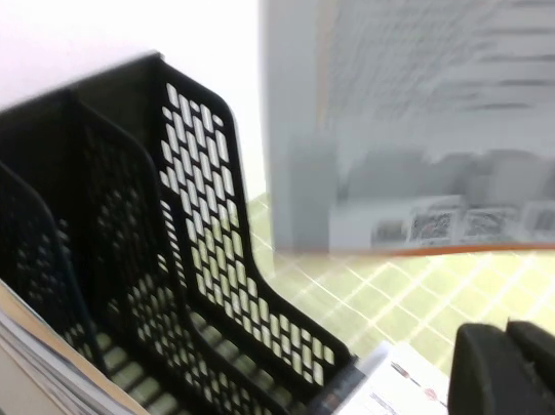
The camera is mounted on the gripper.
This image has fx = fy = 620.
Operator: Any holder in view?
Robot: yes
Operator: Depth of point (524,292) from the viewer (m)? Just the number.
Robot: 0.781
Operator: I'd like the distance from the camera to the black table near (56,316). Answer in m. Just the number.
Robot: no black table in view
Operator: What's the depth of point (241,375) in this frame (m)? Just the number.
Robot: 0.529
